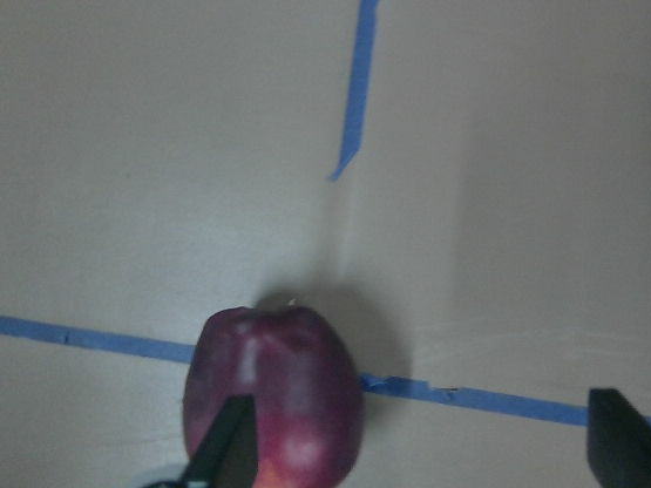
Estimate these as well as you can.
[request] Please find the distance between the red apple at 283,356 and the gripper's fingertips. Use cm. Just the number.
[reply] 9.3
